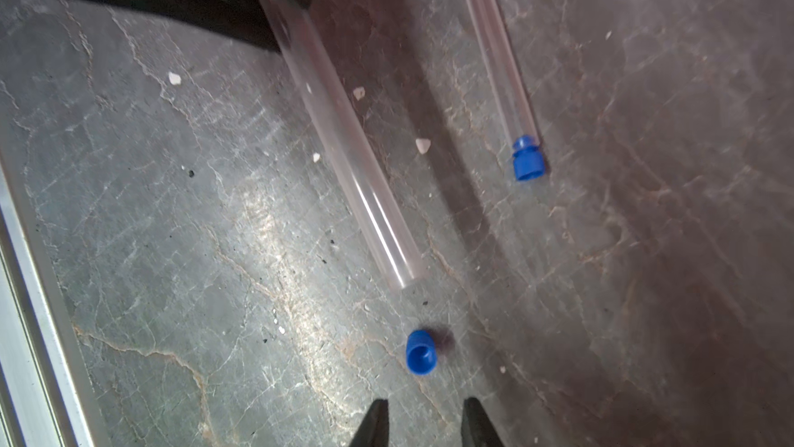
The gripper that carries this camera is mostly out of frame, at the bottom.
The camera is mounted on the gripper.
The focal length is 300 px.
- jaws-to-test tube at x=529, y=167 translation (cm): 5.6 to the right, 5.2 up, 9.8 forward
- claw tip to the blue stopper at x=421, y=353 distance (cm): 6.9
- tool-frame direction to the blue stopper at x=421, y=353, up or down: down
